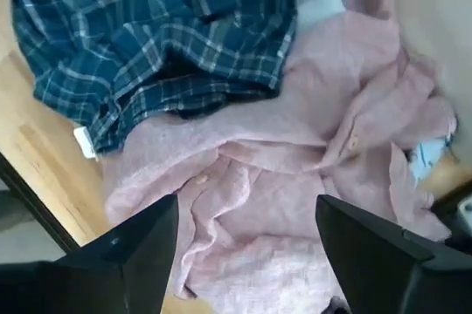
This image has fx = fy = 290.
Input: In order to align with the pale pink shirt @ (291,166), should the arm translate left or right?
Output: It's right for the pale pink shirt @ (291,166).
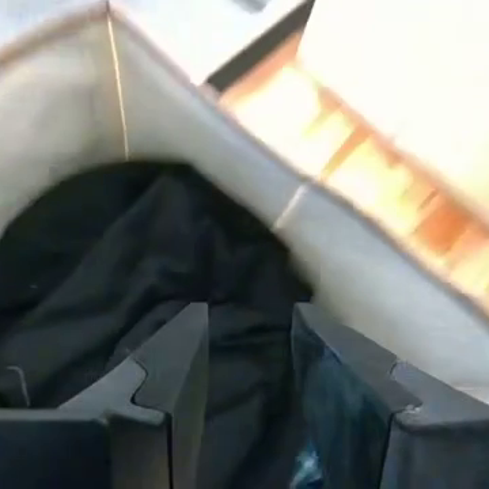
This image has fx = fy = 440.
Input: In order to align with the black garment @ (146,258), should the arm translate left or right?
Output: It's left for the black garment @ (146,258).
